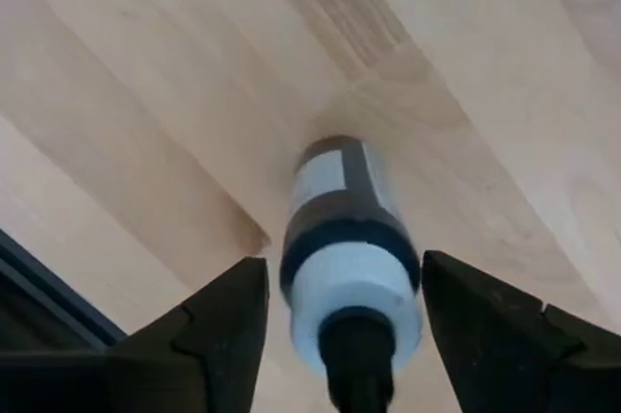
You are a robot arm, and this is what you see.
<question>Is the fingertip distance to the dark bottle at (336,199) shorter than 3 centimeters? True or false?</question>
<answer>true</answer>
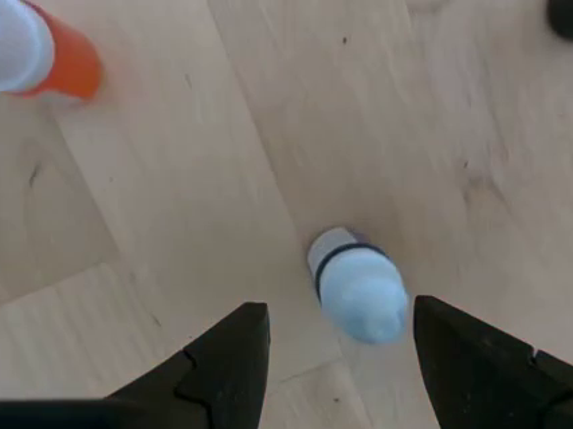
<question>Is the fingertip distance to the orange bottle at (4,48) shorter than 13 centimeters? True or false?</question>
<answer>true</answer>
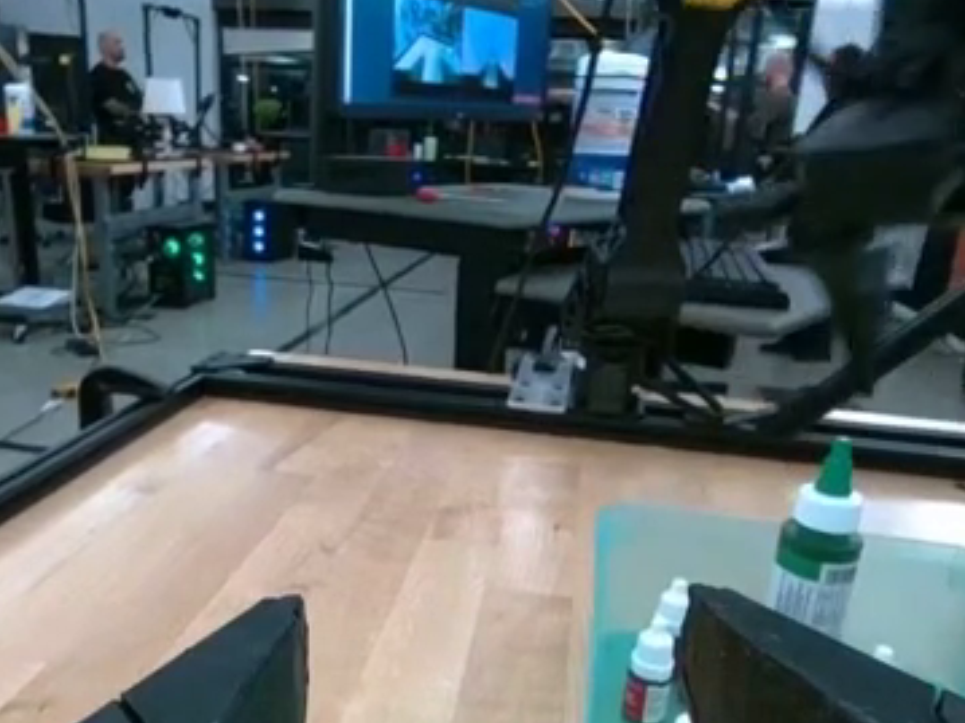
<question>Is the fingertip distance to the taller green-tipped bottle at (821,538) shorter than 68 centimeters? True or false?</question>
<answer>true</answer>
